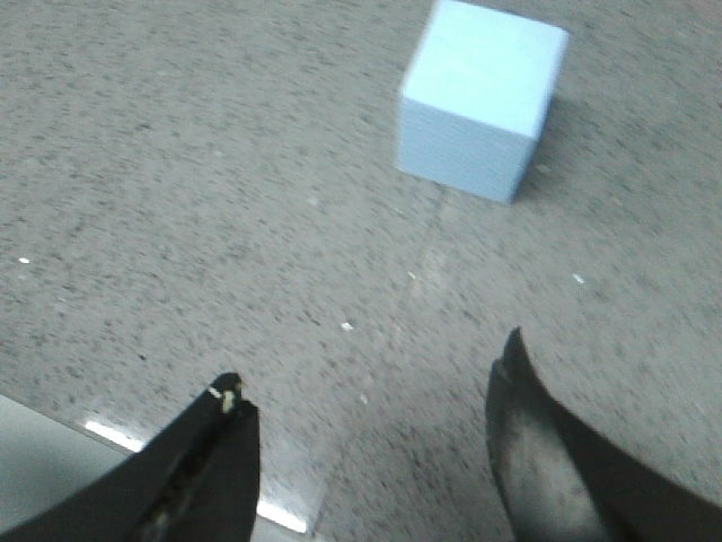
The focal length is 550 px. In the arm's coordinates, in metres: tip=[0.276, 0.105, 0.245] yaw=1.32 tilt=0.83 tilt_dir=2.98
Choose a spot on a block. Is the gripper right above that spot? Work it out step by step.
Block: at (477, 87)
Going straight down, the gripper lands at: (399, 470)
Gap right in the image: about 0.045 m
Gap up in the image: about 0.143 m
Image right, in the arm's axes = (cos(yaw), sin(yaw)) = (cos(1.32), sin(1.32)) = (0.248, 0.969)
Image up, in the arm's axes = (-sin(yaw), cos(yaw)) = (-0.969, 0.248)
Move = gap right * image right + gap up * image up = 0.045 * (0.248, 0.969) + 0.143 * (-0.969, 0.248) = (-0.127, 0.079) m
Target = tip + move = (0.276, 0.105) + (-0.127, 0.079) = (0.149, 0.184) m
Length of the move = sqrt((-0.127)^2 + 0.079^2) = 0.150 m
Lined up (within 0.02 m)? 0.150 >= 0.02, so no
